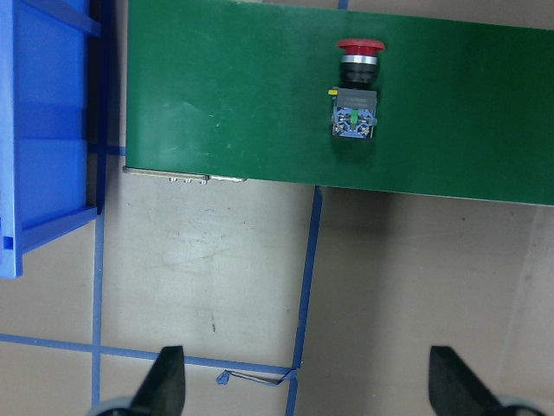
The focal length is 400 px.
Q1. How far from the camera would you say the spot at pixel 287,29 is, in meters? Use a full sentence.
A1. From where the picture was taken, the spot at pixel 287,29 is about 0.342 meters away.

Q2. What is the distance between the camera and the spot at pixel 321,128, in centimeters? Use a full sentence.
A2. The camera is separated from the spot at pixel 321,128 by 35.7 centimeters.

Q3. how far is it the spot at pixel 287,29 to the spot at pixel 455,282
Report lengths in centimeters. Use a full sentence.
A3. Measured in 3D, the distance from the spot at pixel 287,29 to the spot at pixel 455,282 is 32.2 centimeters.

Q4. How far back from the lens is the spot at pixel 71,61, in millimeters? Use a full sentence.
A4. From where the picture was taken, the spot at pixel 71,61 is about 376 millimeters away.

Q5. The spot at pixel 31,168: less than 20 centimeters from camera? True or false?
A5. false

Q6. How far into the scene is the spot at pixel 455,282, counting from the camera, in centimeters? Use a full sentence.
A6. The spot at pixel 455,282 is at a depth of 45.2 centimeters.

